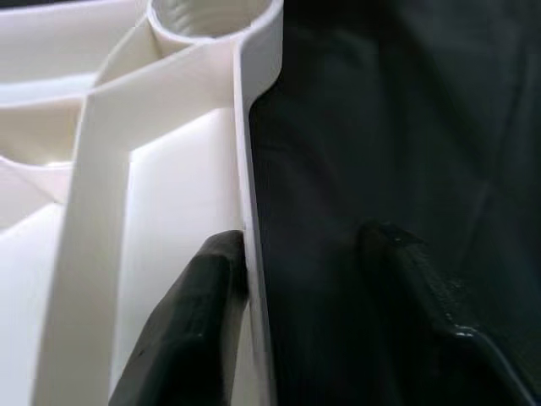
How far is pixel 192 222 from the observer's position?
0.408ft

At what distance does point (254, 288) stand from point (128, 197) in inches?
3.24

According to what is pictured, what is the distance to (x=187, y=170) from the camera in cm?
13.6

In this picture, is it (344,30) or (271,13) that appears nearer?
(271,13)

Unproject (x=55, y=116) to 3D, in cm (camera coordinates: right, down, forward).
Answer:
(-8.3, -3.3, 13.1)

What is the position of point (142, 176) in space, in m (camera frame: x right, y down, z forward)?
(-0.054, -0.011, 0.141)

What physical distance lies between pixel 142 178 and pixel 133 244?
2.9 cm

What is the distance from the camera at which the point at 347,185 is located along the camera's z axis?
0.425ft

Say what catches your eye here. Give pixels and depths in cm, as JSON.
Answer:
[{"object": "corner socket", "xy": [211, 13], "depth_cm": 15.9}]

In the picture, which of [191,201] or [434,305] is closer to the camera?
[434,305]

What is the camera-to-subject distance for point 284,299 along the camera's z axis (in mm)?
109

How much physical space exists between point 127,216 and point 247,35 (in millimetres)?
81

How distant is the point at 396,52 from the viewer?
0.162 m

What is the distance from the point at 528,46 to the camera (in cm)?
15.8

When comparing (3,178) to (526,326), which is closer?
(526,326)

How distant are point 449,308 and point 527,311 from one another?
64 millimetres

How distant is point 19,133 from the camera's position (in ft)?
0.440

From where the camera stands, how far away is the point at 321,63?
0.162 metres
